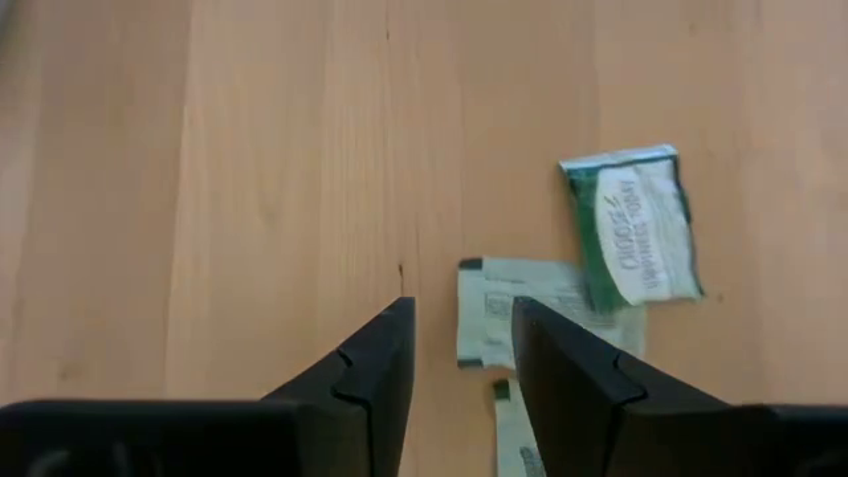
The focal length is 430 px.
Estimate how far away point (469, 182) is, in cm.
14.3
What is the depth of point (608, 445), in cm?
6.7
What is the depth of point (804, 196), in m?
0.141
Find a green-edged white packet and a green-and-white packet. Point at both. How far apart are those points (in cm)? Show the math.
Green-edged white packet: at (626, 186), depth ≈ 13.9 cm
Green-and-white packet: at (496, 278), depth ≈ 13.6 cm
Difference across the image ≈ 5.2 cm
Depth difference = 13.9 − 13.6 = 0.3 cm
Distance = √(difference across the image² + depth difference²) = √(5.2² + 0.3²) = 5.2 cm
